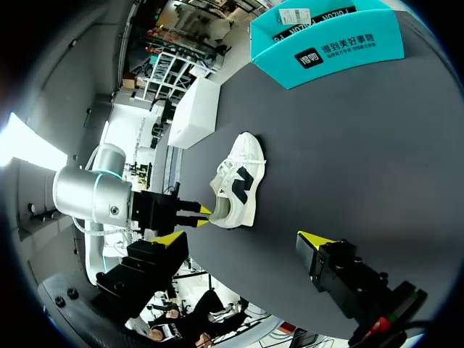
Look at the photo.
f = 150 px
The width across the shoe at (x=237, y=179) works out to 4.6 in.
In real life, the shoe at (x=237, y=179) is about 11.1 in long.
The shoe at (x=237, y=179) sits 16.0 in from the camera.
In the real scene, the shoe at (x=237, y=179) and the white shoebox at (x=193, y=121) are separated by 15.4 in, point to point.
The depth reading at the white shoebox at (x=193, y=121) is 24.5 in.
